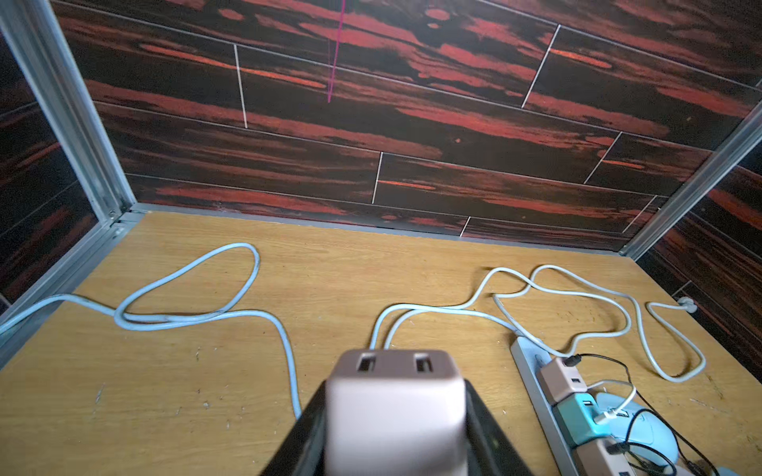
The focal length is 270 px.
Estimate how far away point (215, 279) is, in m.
0.40
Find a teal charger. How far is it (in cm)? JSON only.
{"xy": [575, 412], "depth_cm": 29.9}
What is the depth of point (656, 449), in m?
0.32
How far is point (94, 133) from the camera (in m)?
0.39
